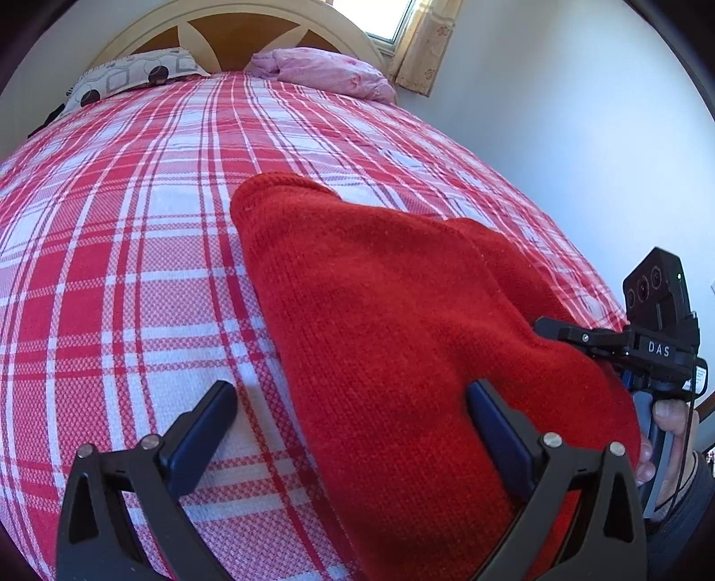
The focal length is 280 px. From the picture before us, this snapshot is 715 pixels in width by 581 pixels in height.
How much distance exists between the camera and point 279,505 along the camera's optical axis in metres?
0.084

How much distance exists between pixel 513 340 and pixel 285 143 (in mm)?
333

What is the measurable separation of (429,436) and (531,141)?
5.815ft

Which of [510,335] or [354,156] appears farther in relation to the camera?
[354,156]

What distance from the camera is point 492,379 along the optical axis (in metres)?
0.109

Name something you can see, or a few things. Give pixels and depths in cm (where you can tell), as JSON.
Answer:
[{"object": "white wall", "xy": [558, 133]}, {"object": "plaid bedspread", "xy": [111, 267]}, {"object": "patterned pillow", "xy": [133, 75]}, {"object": "pink pillow", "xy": [325, 72], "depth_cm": 74.9}, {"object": "round wooden headboard", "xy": [250, 27]}, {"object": "red knit garment", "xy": [402, 322], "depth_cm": 10.4}]

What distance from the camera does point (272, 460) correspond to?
0.312 feet

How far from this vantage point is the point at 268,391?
0.113 metres

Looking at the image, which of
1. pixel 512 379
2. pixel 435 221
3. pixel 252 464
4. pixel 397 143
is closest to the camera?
pixel 252 464

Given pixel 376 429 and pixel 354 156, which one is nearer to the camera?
pixel 376 429

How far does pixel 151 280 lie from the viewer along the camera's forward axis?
0.124 meters

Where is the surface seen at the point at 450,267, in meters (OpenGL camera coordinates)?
(0.059, 0.022, -0.151)

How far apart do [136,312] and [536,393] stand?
209 mm

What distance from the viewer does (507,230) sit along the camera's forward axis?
1.091 feet

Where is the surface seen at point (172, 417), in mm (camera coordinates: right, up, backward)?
(-74, -47, -90)

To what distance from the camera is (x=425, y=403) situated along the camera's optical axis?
0.085m

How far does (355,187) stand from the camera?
254 millimetres

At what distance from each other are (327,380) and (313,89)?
1000 millimetres
